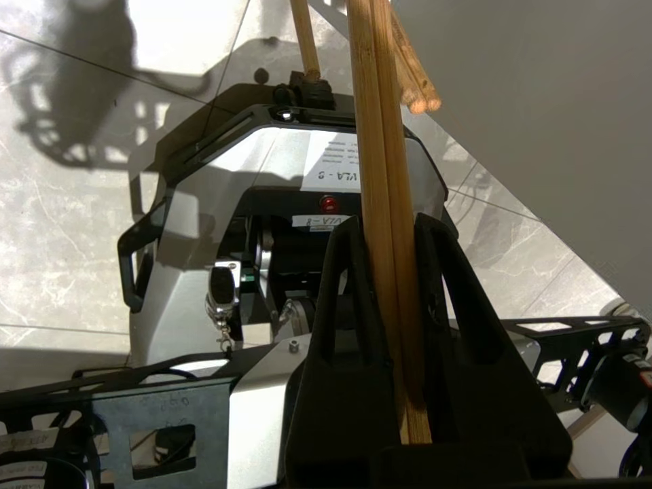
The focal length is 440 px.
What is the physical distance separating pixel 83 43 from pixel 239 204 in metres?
0.341

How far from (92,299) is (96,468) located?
679 millimetres

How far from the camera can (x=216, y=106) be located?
0.785m

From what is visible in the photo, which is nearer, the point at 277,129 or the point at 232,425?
the point at 232,425

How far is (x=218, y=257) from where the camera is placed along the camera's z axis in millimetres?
715

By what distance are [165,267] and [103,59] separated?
0.332 metres

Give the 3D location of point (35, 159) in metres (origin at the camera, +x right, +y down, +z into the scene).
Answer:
(-0.480, -0.141, 0.780)

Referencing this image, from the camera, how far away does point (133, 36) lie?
699 mm

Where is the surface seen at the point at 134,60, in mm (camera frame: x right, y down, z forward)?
(-294, -284, 719)

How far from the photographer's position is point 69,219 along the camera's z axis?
2.818 ft

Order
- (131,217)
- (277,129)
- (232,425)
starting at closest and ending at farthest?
1. (232,425)
2. (277,129)
3. (131,217)

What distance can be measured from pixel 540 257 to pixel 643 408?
84.4 centimetres

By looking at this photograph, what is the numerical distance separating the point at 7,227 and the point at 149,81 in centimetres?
38.2

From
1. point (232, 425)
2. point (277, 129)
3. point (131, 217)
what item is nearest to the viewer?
point (232, 425)

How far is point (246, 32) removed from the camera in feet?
2.383

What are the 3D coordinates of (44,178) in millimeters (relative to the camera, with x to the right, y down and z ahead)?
(-480, -113, 803)

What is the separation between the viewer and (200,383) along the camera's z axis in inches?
15.57

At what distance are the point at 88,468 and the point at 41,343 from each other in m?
0.787

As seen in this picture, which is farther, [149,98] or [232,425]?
[149,98]

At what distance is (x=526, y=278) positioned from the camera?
52.46 inches

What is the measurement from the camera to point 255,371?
416 mm

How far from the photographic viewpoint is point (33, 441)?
0.355m
